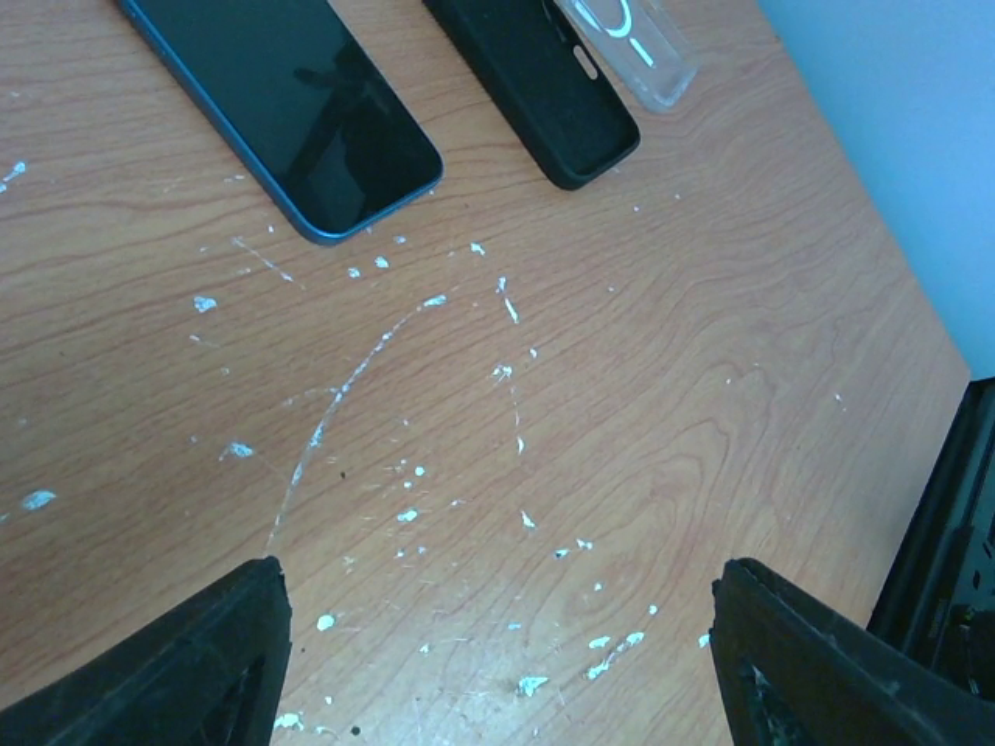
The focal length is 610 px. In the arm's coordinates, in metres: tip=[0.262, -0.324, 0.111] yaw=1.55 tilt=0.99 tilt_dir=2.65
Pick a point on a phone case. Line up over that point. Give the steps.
Phone case: pixel (520, 45)
Going straight down, the gripper lands at: (300, 614)
Gap right in the image ≈ 0.069 m
Gap up in the image ≈ 0.257 m
Image right, in the arm's axes = (cos(yaw), sin(yaw)) = (cos(1.55), sin(1.55)) = (0.021, 1.000)
Image up, in the arm's axes = (-sin(yaw), cos(yaw)) = (-1.000, 0.021)
Move = gap right * image right + gap up * image up = 0.069 * (0.021, 1.000) + 0.257 * (-1.000, 0.021) = (-0.256, 0.074) m
Goal = tip + move = (0.262, -0.324) + (-0.256, 0.074) = (0.006, -0.250) m
Length of the move = sqrt((-0.256)^2 + 0.074^2) = 0.266 m
Lined up to begin with (within 0.02 m)? 0.266 >= 0.02, so no
